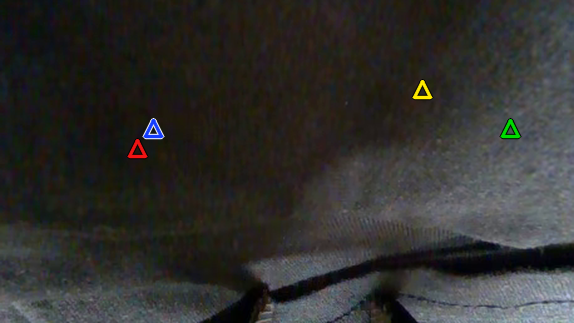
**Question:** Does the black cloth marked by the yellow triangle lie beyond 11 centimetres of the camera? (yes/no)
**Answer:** no

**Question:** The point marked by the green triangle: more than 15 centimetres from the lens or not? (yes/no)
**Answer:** no

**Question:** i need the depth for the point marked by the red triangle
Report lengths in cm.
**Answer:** 8.3

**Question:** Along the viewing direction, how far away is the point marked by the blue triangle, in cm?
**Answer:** 8.1

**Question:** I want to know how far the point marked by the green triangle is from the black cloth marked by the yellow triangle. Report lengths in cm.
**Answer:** 2.0

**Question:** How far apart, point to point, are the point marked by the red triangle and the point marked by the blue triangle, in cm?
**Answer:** 0.6

